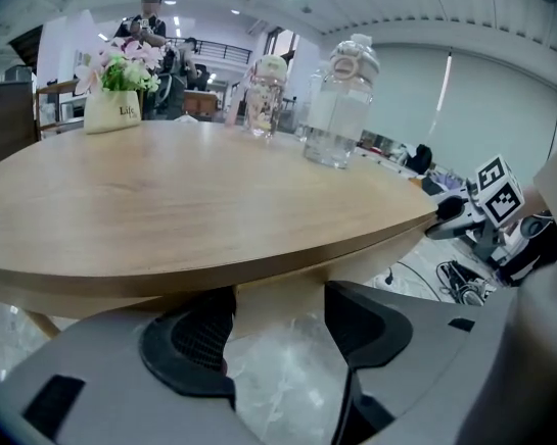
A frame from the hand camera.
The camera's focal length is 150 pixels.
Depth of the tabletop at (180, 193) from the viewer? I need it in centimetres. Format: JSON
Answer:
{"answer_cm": 7.7}
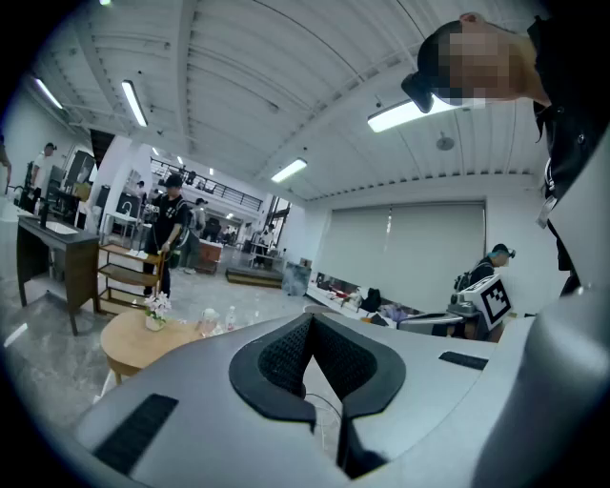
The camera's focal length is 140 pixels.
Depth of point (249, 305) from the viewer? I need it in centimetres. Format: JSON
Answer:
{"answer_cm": 227.6}
